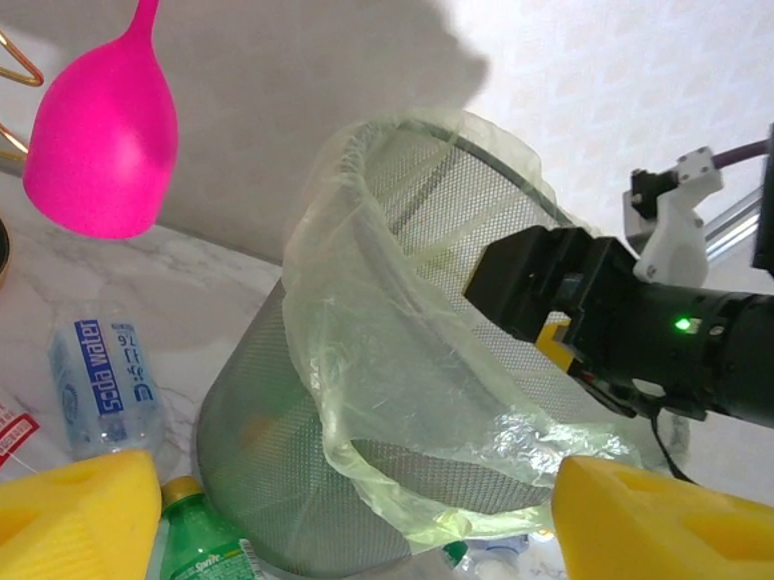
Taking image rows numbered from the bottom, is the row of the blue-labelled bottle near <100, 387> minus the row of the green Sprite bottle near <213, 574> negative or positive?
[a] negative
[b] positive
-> [b] positive
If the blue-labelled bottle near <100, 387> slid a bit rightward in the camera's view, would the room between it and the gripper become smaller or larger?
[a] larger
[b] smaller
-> [b] smaller
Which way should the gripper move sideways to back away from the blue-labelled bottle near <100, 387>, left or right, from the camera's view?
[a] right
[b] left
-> [a] right
